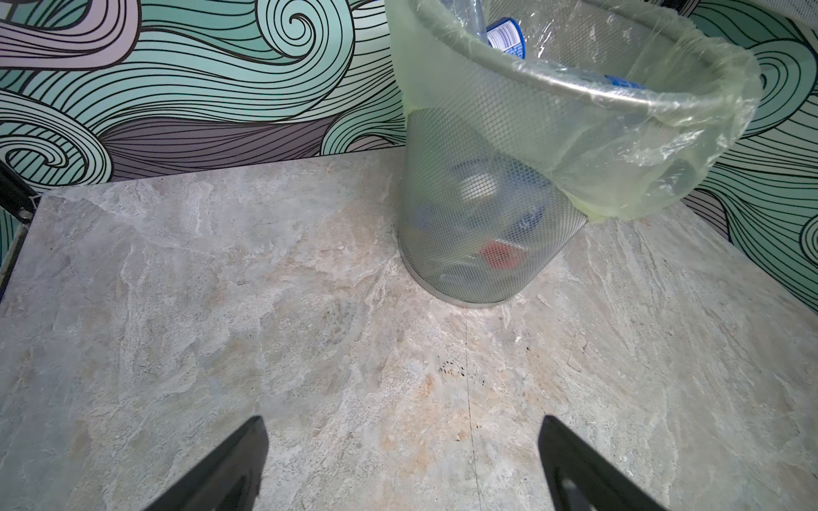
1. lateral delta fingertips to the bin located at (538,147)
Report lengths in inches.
Best guess: 3.7 in to the right.
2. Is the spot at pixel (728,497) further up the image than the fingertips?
No.
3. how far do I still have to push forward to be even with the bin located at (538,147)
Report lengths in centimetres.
The bin located at (538,147) is 14.7 cm ahead.
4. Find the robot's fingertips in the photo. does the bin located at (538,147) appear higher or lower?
In the photo, the bin located at (538,147) appears higher than the robot's fingertips.
